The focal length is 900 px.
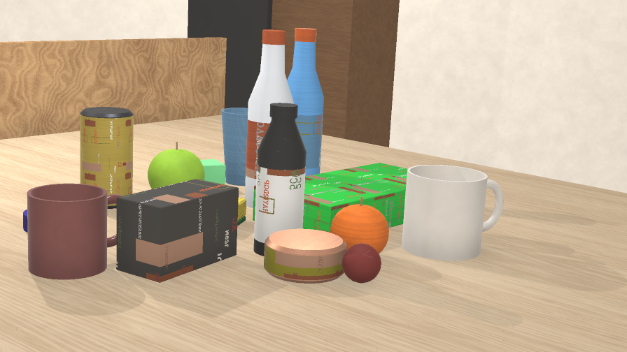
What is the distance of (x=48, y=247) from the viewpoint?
2.855 feet

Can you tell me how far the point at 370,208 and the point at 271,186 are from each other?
0.362ft

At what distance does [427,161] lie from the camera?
155.6cm

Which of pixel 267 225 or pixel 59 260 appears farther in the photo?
pixel 267 225

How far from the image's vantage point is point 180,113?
185.7cm

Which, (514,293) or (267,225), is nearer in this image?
(514,293)

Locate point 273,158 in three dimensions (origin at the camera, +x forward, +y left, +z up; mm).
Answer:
(957, 42, 18)

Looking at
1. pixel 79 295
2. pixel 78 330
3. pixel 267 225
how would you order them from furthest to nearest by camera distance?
pixel 267 225
pixel 79 295
pixel 78 330

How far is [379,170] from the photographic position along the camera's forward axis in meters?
1.24

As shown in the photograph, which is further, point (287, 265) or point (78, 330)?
point (287, 265)

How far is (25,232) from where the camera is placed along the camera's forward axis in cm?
102.5

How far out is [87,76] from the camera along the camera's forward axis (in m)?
1.67

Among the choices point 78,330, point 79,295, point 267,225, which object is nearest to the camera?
point 78,330

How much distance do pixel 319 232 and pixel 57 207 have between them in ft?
0.89

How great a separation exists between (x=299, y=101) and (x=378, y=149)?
437 mm

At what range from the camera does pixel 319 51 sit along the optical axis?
8.222 feet

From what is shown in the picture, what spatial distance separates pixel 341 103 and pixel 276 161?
1540 millimetres

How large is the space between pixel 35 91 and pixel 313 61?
0.60m

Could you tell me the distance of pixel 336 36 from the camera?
246.0 centimetres

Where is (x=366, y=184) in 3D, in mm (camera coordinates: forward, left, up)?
(1150, -67, -11)

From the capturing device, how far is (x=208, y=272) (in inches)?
36.21

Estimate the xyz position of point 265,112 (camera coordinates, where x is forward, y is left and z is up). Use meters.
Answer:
(1.151, 0.061, 0.082)

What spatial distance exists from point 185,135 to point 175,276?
2.640ft
